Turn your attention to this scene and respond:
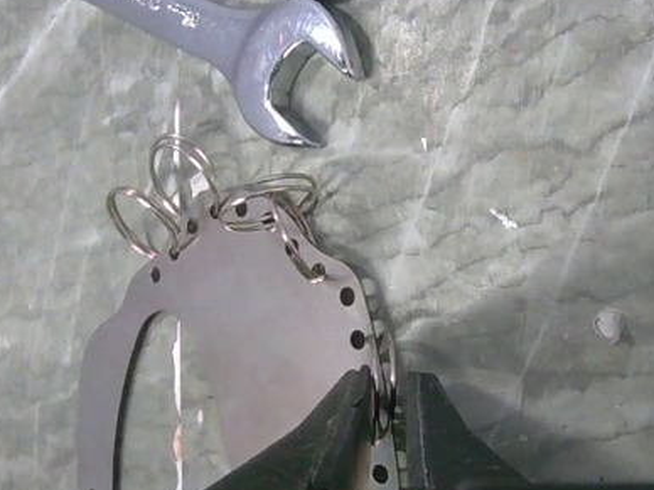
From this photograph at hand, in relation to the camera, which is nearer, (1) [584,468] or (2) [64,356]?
(1) [584,468]

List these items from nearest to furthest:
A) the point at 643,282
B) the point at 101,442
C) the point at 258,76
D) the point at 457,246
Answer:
1. the point at 643,282
2. the point at 457,246
3. the point at 258,76
4. the point at 101,442

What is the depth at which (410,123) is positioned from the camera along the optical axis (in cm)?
15.6

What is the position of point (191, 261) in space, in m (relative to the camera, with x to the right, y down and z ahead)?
(-0.034, 0.005, 0.196)

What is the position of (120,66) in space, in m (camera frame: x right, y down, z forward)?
(-0.057, -0.049, 0.216)

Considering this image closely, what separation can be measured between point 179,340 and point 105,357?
0.032m

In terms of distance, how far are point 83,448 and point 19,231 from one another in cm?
7.3

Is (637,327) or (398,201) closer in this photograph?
(637,327)

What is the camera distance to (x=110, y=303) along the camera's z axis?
218 mm

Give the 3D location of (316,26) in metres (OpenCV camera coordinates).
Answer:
(-0.002, -0.048, 0.165)

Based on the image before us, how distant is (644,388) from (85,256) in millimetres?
164

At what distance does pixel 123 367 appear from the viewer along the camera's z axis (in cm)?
21.3

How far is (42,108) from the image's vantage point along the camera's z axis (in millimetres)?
240

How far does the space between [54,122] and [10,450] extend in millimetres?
108

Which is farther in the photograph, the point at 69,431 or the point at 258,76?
the point at 69,431

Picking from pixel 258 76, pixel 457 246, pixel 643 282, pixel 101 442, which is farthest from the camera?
pixel 101 442

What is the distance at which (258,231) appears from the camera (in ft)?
0.592

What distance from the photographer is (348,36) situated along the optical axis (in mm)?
162

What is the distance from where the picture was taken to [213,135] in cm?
19.3

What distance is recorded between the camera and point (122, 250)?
215mm

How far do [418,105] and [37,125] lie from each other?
138 mm

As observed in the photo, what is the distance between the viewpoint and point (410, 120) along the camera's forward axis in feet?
0.512

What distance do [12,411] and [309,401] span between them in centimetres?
12.9
